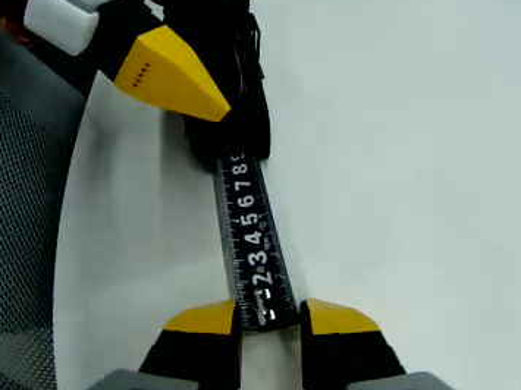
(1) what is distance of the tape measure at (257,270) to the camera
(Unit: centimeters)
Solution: 12.4 cm
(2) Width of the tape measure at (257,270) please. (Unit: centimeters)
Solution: 2.4 cm
